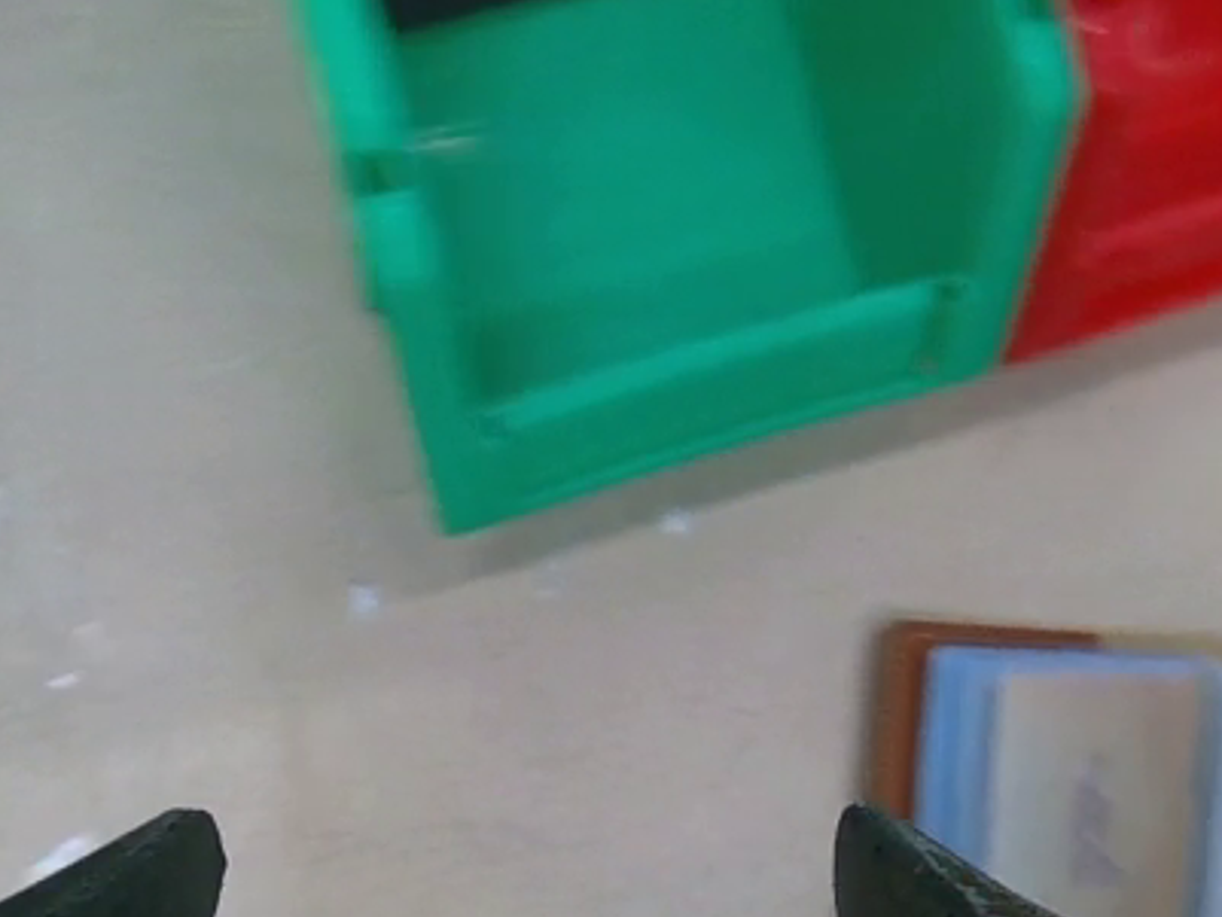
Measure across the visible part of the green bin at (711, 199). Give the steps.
Actual span ≈ 12.0 cm
Opposite edges: (356, 215), (1064, 34)
Span in the image = √((1064 - 356)² + (215 - 34)²) = 731 px
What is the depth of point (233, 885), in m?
0.256
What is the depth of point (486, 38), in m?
0.250
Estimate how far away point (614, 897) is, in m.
0.271
